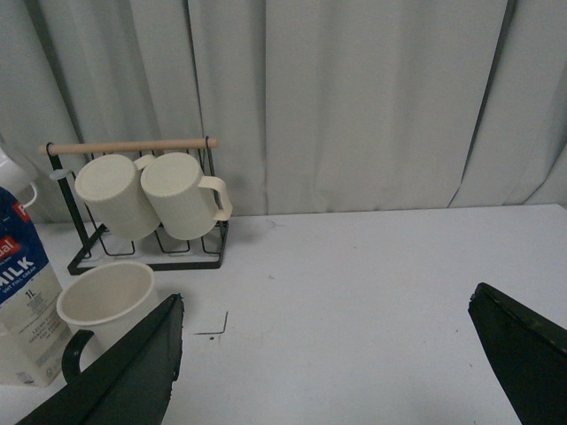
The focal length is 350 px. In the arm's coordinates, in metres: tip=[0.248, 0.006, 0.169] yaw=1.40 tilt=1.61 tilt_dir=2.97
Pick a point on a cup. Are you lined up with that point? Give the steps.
Cup: pixel (107, 305)
Spot straight below the gripper: below the picture
Gap right in the picture ~ -0.222 m
Gap up in the picture ~ 0.235 m
Picture right, in the arm's axes = (cos(yaw), sin(yaw)) = (cos(1.40), sin(1.40)) = (0.170, 0.985)
Picture up, in the arm's axes = (-sin(yaw), cos(yaw)) = (-0.985, 0.170)
Move = gap right * picture right + gap up * picture up = -0.222 * (0.170, 0.985) + 0.235 * (-0.985, 0.170) = (-0.269, -0.179) m
Goal = tip + move = (0.248, 0.006) + (-0.269, -0.179) = (-0.021, -0.173) m
Distance to move = sqrt((-0.269)**2 + (-0.179)**2) = 0.323 m
Lined up (within 0.02 m)? 0.323 >= 0.02, so no
